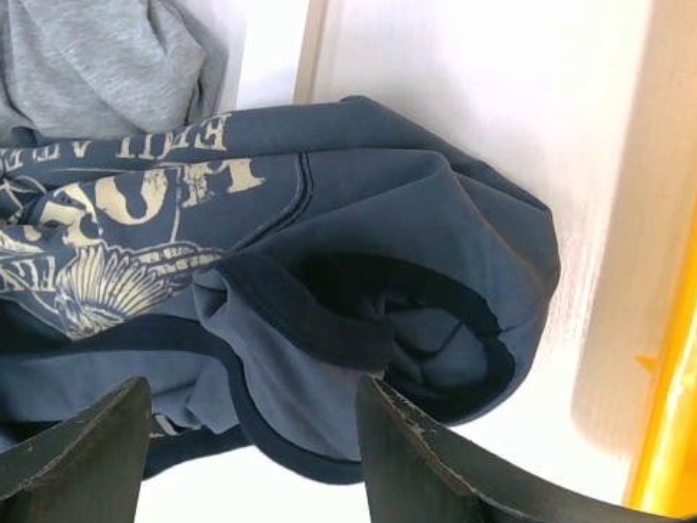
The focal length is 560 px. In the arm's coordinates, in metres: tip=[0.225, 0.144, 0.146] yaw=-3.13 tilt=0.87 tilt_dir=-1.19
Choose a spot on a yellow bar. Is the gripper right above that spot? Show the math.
Yellow bar: pixel (677, 479)
Where the gripper would land: (300, 361)
Error right in the picture ~ 0.118 m
Error up in the picture ~ -0.036 m
Picture right, in the arm's axes = (cos(yaw), sin(yaw)) = (cos(-3.13), sin(-3.13)) = (-1.000, -0.012)
Picture up, in the arm's axes = (-sin(yaw), cos(yaw)) = (0.012, -1.000)
Move = error right * picture right + error up * picture up = 0.118 * (-1.000, -0.012) + (-0.036) * (0.012, -1.000) = (-0.118, 0.035) m
New position = tip + move = (0.225, 0.144) + (-0.118, 0.035) = (0.107, 0.179) m
Length of the move = sqrt((-0.118)**2 + 0.035**2) = 0.123 m
Lined up (within 0.02 m)? 0.123 >= 0.02, so no
